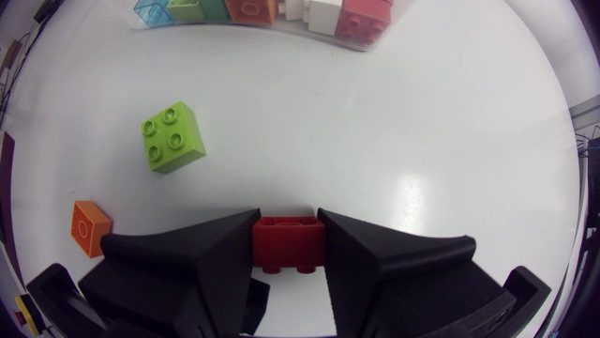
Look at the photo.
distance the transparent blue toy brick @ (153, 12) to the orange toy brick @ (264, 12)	0.097 m
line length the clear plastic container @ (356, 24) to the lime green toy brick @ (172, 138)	0.128 m
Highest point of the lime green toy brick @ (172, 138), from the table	0.022 m
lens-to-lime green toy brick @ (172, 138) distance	0.102 m
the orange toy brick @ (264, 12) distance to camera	0.118 m
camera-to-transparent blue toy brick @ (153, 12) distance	0.115 m
